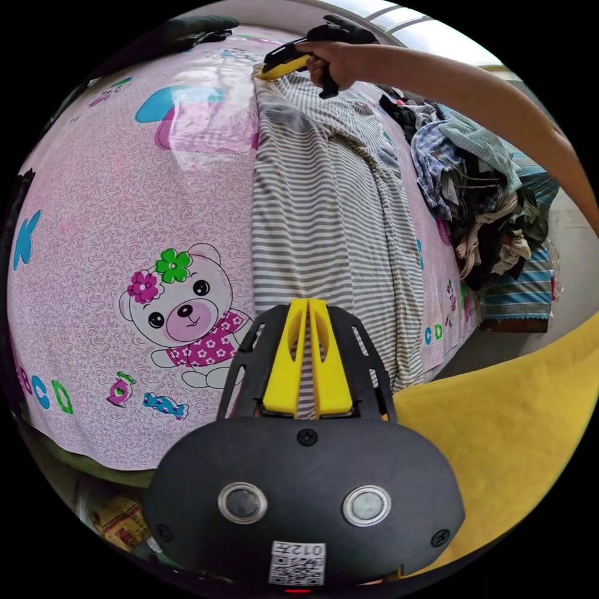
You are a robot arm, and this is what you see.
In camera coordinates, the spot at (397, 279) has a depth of 30.1 centimeters.
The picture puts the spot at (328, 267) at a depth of 21.4 centimeters.
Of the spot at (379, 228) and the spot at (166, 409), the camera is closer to the spot at (166, 409).
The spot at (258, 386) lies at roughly 6.8 centimeters from the camera.
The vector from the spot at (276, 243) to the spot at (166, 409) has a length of 23.2 centimeters.
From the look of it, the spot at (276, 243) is 19.4 centimeters from the camera.
